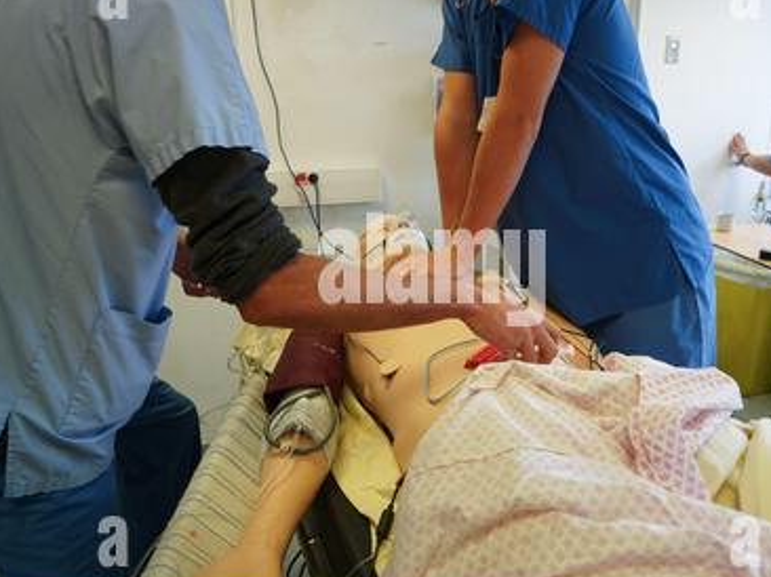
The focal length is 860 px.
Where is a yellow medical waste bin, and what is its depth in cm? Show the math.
Pixel: (755, 325)
Opposite edges: (748, 264), (761, 394)
Apparent size = √((761 - 748)² + (394 - 264)²) = 131 px
Physical size ≈ 45.9 cm
Distance = focal length × physical size / apparent size = 860 × 45.9 / 131 = 301.3 cm
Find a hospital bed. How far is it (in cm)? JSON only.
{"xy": [241, 487], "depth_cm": 137.6}
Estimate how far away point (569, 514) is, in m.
1.002
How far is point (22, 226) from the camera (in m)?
1.115
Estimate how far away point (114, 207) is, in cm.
111.8
